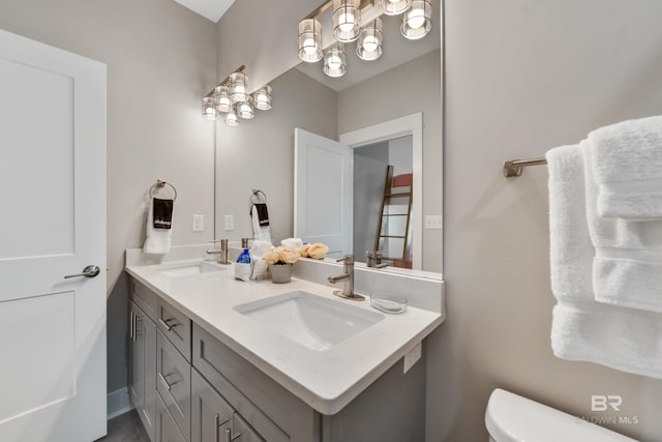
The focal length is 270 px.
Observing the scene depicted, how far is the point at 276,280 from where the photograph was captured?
1228 millimetres

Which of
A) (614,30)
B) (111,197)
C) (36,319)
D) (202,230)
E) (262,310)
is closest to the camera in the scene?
(614,30)

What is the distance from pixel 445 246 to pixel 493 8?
72 cm

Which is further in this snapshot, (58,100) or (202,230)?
(202,230)

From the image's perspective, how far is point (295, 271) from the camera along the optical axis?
1.33 meters

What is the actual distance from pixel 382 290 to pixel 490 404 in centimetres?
43

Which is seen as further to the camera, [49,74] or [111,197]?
[111,197]

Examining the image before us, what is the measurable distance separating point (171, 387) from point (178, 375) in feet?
0.41

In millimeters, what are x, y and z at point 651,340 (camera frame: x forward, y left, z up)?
(470, -566, -210)

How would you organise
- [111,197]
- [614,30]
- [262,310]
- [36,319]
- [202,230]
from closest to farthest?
[614,30] < [262,310] < [36,319] < [111,197] < [202,230]

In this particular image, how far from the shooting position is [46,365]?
123 cm

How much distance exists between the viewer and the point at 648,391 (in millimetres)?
584

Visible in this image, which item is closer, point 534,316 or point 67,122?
point 534,316

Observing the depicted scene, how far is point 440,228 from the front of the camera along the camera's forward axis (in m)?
0.88

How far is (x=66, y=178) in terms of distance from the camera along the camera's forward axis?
49.8 inches

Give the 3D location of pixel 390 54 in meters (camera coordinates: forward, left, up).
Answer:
(1.05, -0.24, 0.66)

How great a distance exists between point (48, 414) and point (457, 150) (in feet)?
6.79

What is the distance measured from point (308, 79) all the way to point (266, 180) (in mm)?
606

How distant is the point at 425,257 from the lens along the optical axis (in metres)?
0.94

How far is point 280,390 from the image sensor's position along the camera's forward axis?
0.56 m

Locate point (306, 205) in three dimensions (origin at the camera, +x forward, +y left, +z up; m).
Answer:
(1.35, 0.12, 0.08)

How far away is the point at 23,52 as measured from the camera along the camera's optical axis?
3.83 ft

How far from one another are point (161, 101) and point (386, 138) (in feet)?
5.27
